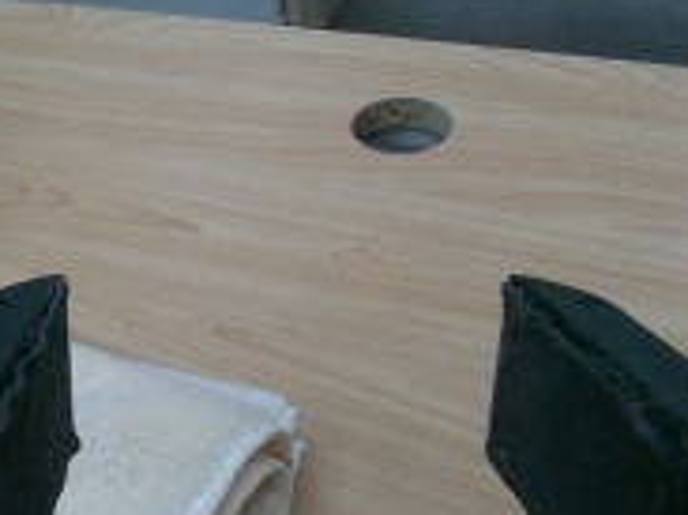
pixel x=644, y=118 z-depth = 0.412 m
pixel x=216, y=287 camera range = 0.335 m
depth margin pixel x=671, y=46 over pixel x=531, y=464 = 1.472 m
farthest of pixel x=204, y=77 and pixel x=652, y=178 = pixel x=204, y=77
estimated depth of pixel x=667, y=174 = 0.380 m
